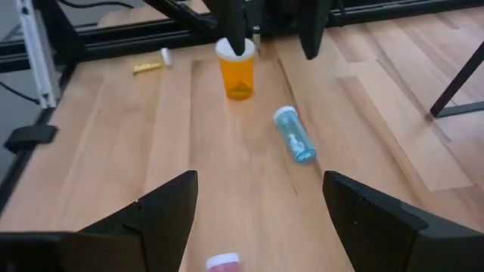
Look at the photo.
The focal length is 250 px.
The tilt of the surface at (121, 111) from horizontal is 0 degrees.
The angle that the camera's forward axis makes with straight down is 38 degrees.
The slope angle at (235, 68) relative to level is 87 degrees.
